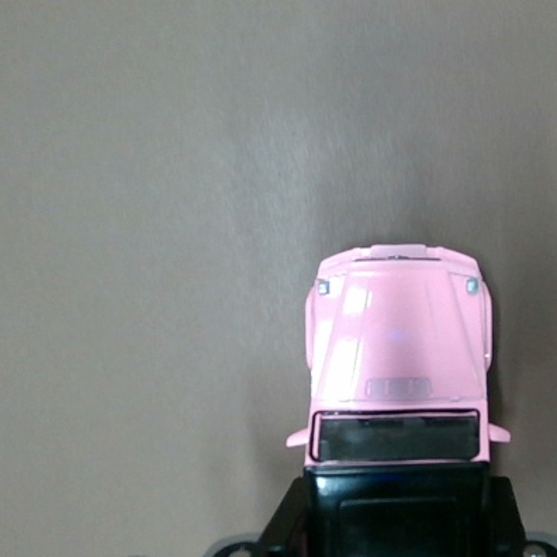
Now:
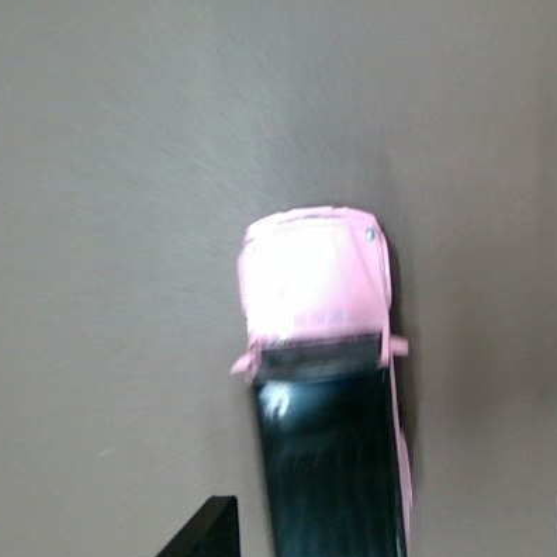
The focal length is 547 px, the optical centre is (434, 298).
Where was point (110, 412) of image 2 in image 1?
out of view
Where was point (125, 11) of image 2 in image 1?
[250, 490]
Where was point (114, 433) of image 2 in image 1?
out of view
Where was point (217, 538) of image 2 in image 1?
on the gripper
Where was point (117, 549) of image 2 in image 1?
out of view
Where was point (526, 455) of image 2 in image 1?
out of view
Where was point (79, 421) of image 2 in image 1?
out of view
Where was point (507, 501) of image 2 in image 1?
out of view
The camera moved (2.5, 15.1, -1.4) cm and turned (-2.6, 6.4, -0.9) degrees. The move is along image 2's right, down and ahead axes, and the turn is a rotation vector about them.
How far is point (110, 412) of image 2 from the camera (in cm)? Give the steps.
Match in image 1: out of view, so can't triangulate
Depth ~ 19.9 cm
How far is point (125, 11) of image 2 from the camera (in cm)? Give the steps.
Match in image 1: (250, 490)
Lens distortion: small
Corrected for the turn = (250, 490) rotated by (2.6, -6.4, 0.9) degrees = (179, 467)
Parallax in y = 467 - 11 = 456 px
Pixels from centre = 467 - 298 = 169 px
Depth = (focal length * move down - pixels from centre * move ahead) / parallax = (547 * 15.1 - 169 * (-1.4)) / 456 = (8259.7 - (-236.6)) / 456 = 8496.3 / 456 = 18.6 cm
